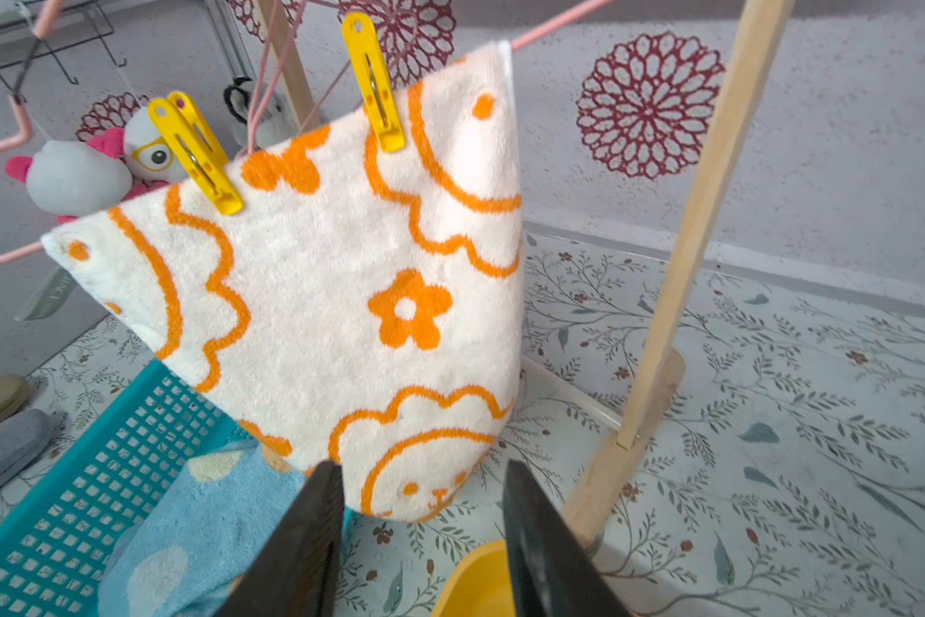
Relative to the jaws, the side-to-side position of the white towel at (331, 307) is five centimetres to the left.
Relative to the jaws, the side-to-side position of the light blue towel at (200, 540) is seventeen centimetres to the left.
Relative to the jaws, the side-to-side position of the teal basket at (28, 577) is thirty-one centimetres to the left.
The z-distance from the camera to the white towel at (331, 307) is twenty-three centimetres.
